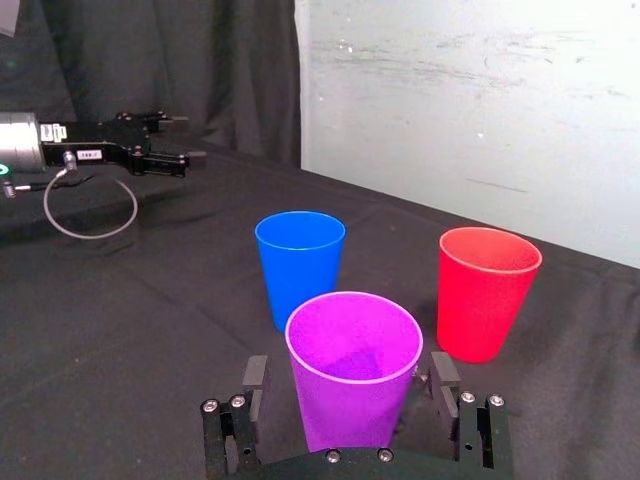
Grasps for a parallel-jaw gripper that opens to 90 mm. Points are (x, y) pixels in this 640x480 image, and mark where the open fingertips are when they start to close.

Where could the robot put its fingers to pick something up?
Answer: [[419, 270], [547, 302]]

